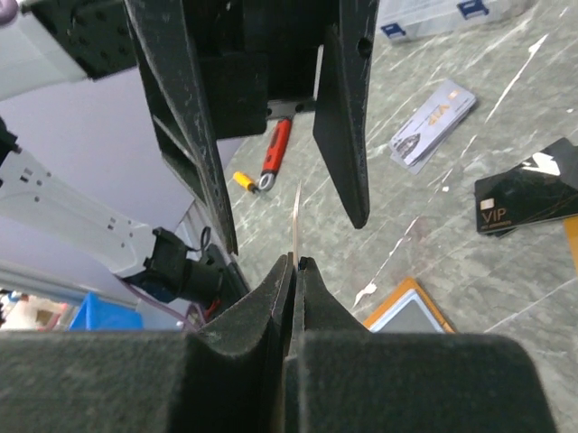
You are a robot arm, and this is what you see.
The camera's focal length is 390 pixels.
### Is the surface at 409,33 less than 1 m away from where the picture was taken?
yes

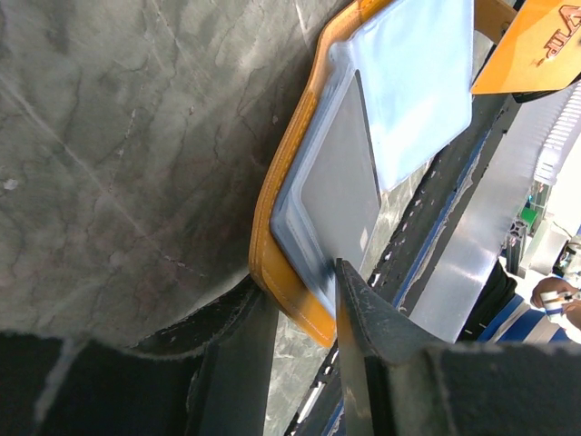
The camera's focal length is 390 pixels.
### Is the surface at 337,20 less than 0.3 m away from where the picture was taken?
yes

